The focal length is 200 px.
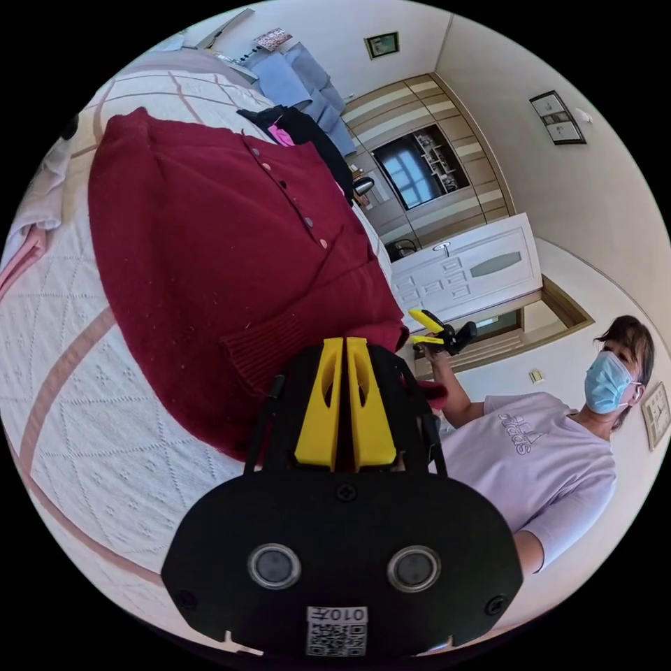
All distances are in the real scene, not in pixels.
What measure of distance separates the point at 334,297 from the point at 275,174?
0.238m

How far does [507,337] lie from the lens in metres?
2.605

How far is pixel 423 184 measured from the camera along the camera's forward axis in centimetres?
252.5

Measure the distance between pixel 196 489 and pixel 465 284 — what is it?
2.445 metres

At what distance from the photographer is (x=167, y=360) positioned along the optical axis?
84 mm

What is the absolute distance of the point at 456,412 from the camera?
0.521m

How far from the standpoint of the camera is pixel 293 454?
0.209 feet

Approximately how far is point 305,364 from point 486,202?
4.288 meters

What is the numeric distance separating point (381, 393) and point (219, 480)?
0.117 metres

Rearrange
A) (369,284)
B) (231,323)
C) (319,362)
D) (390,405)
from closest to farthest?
(390,405)
(319,362)
(231,323)
(369,284)

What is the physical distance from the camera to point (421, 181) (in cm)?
250.7

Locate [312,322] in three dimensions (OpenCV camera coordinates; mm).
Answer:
(-25, -20, 197)

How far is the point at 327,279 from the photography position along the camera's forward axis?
10.15 inches

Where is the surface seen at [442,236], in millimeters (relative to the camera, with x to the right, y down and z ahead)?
(1874, -1887, 2901)

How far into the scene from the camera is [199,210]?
12.2 cm

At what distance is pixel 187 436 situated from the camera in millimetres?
88

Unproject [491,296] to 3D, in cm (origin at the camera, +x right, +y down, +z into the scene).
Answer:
(174.7, -52.1, 179.2)

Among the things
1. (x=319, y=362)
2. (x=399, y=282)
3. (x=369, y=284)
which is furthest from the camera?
(x=399, y=282)

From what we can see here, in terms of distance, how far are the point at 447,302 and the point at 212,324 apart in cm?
240.1

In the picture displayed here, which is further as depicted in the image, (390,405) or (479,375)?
(479,375)

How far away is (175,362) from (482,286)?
2494mm

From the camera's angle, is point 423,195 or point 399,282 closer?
point 399,282
